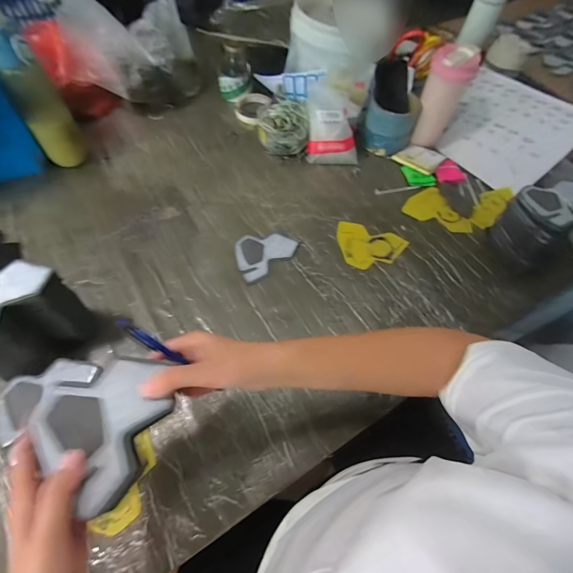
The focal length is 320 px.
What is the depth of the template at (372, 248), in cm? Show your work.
Edge pixels: (337, 226), (407, 246)
Actual size ≈ 14.0 cm
Size in pixels = √((407 - 337)² + (246 - 226)²) = 73 px
Depth = focal length × actual size / size in pixels = 320 × 14.0 / 73 = 61.4 cm
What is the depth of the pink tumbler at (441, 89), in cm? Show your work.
Edge pixels: (461, 44), (429, 147)
Actual size ≈ 22.9 cm
Size in pixels = √((461 - 429)² + (147 - 44)²) = 108 px
Depth = focal length × actual size / size in pixels = 320 × 22.9 / 108 = 67.9 cm
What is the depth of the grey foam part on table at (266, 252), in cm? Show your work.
Edge pixels: (234, 247), (297, 247)
Actual size ≈ 11.8 cm
Size in pixels = 297 - 234 = 63 px
Depth = focal length × actual size / size in pixels = 320 × 11.8 / 63 = 59.9 cm
